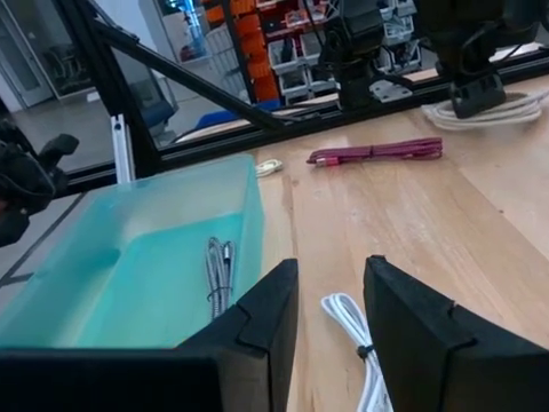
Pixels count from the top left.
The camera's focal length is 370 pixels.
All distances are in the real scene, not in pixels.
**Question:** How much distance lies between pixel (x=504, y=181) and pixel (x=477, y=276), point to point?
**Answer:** 14.0 centimetres

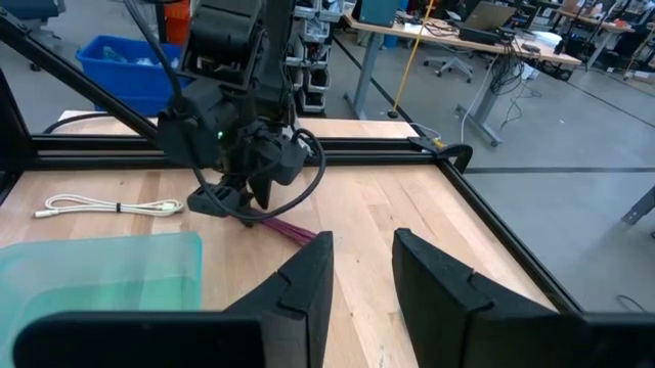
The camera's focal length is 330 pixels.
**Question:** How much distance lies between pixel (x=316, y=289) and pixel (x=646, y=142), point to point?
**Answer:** 480.5 centimetres

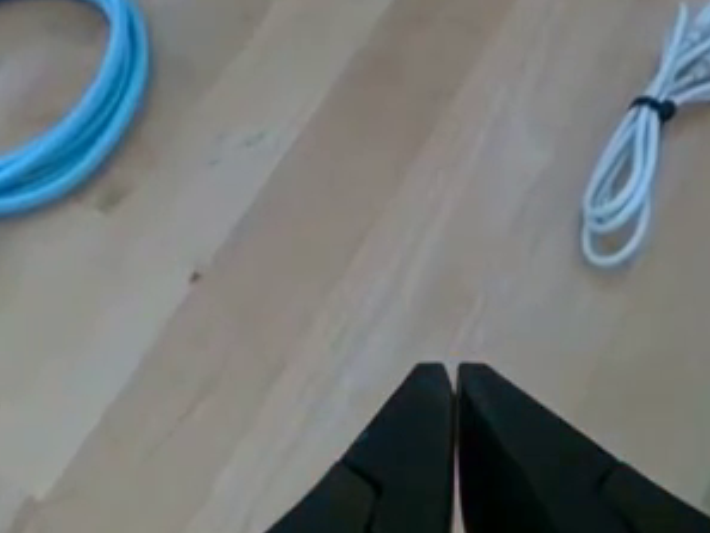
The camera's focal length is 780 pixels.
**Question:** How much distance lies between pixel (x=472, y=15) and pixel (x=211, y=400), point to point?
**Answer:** 19.5 centimetres

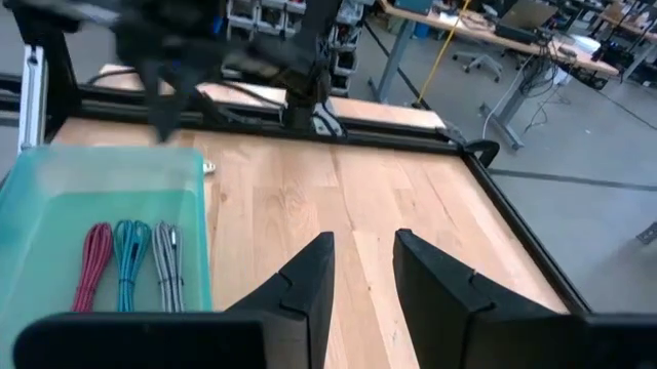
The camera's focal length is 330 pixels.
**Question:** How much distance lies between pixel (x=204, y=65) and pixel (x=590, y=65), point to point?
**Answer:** 284.9 centimetres

